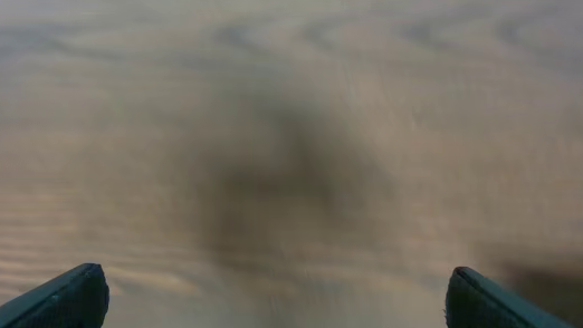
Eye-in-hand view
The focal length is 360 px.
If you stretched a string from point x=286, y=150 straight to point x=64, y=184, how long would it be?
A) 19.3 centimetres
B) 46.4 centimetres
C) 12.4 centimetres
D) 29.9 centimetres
A)
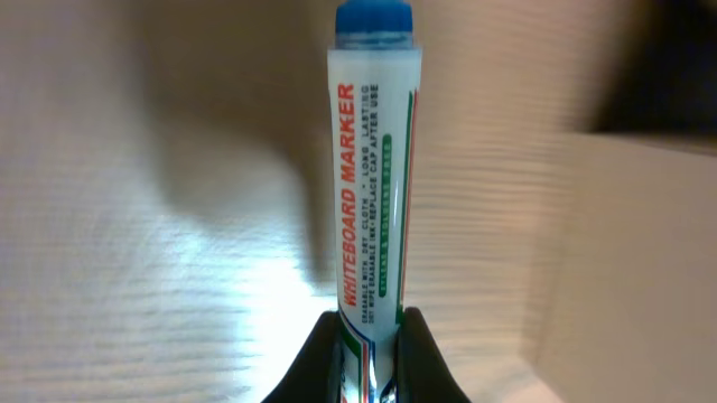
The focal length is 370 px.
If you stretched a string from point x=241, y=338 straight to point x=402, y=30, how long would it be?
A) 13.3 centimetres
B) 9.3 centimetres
A)
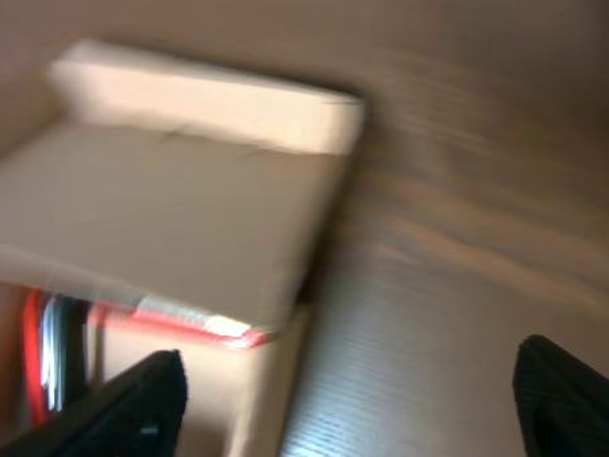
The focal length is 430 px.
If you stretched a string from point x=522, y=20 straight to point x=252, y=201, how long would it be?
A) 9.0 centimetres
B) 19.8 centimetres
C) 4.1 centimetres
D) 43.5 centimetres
B)
